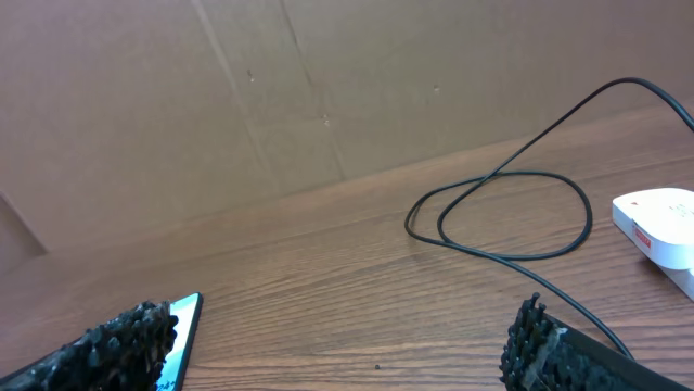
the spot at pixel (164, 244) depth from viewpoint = 686 millimeters
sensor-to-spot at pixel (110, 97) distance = 669 millimeters
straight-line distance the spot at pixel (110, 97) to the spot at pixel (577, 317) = 796 millimeters
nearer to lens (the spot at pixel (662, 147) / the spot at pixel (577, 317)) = the spot at pixel (577, 317)
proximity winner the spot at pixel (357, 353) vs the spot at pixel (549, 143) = the spot at pixel (357, 353)
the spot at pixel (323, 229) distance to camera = 523 millimeters
